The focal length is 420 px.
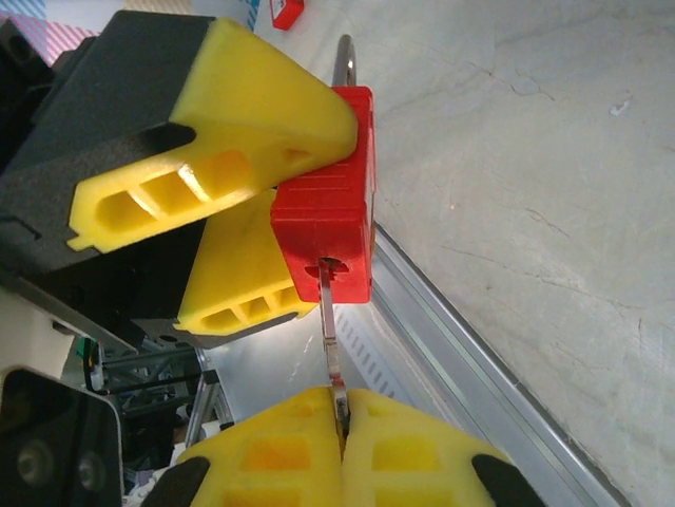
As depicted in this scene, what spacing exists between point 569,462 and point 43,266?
0.933 ft

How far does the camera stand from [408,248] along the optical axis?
351 millimetres

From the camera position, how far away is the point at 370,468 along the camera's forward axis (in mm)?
63

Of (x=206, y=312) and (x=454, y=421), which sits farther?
(x=454, y=421)

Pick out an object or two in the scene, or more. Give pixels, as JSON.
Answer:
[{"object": "silver key", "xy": [331, 333]}]

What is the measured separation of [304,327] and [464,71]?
328 mm

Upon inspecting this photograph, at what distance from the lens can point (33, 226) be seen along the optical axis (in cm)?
8.3

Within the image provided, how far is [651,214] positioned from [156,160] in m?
0.231

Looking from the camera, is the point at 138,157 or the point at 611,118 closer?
the point at 138,157

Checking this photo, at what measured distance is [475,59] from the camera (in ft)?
0.941

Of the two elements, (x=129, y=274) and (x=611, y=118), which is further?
(x=611, y=118)

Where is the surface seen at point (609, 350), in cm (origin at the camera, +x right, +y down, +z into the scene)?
(15.1, 5.2, 22.5)

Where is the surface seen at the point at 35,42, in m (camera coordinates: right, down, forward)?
(-0.384, -0.274, 0.531)

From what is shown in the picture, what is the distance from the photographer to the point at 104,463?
10.8 centimetres

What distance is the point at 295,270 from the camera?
102 millimetres

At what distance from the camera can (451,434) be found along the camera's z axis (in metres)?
0.070

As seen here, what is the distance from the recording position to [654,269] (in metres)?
0.206
